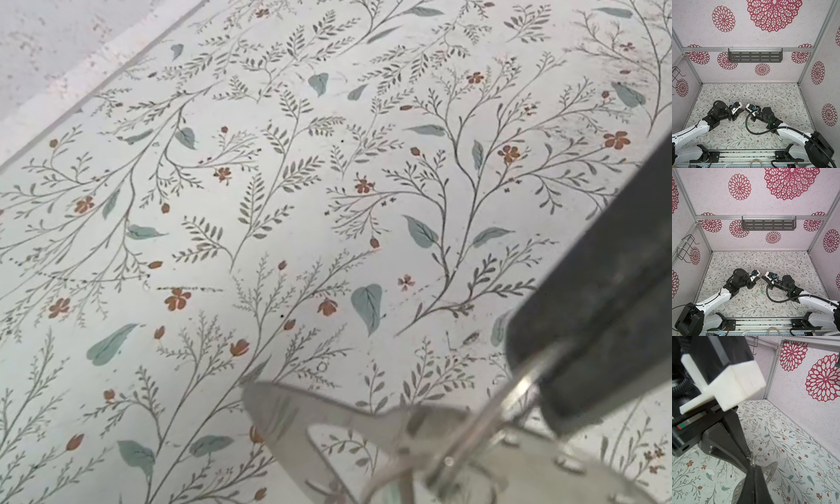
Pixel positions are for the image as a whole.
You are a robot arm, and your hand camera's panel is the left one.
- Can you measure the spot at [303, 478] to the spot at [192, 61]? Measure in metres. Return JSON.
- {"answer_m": 0.403}
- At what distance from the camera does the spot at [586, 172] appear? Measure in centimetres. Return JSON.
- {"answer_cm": 38.3}
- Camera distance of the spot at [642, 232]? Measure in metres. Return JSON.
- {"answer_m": 0.059}
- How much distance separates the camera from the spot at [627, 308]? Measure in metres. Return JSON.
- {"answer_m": 0.060}
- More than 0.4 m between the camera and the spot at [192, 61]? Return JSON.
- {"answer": true}
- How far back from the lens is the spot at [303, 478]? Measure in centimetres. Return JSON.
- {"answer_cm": 29.7}
